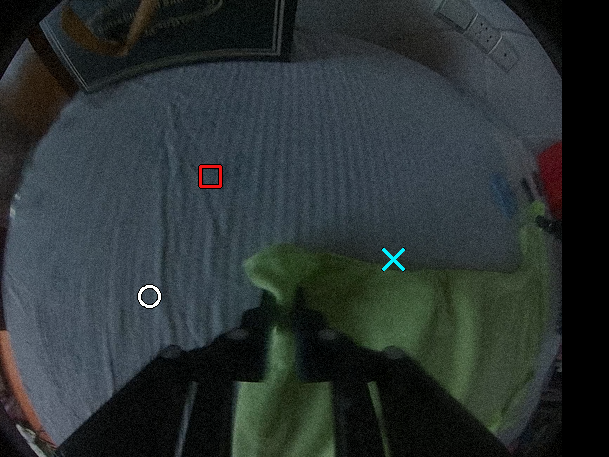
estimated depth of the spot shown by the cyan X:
12.9 cm
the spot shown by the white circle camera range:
11.6 cm
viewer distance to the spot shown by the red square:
13.2 cm
